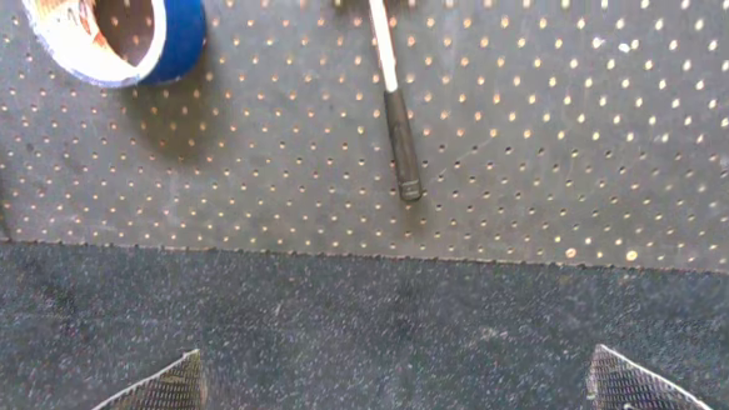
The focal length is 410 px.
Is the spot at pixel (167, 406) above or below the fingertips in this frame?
Below.

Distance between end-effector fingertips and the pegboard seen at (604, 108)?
Approx. 27.0cm.

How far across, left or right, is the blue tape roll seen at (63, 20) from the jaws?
22.9cm left.

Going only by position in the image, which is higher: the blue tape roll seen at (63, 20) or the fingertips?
The blue tape roll seen at (63, 20).

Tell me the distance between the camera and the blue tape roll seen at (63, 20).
Approx. 27.3cm.

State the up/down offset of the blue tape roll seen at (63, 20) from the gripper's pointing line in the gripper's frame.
6.8cm up.

